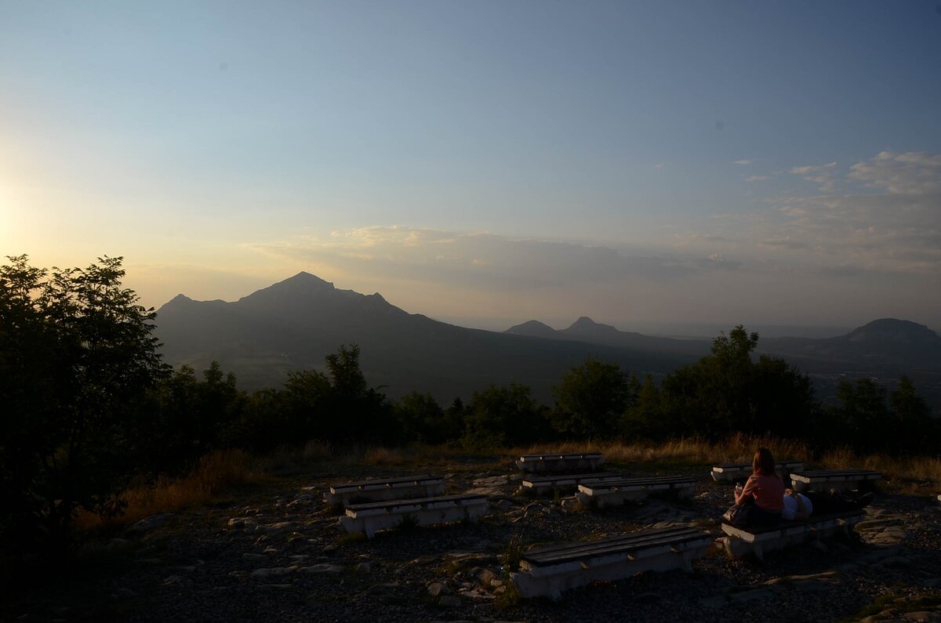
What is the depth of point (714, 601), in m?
5.957
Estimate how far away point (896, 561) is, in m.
6.871
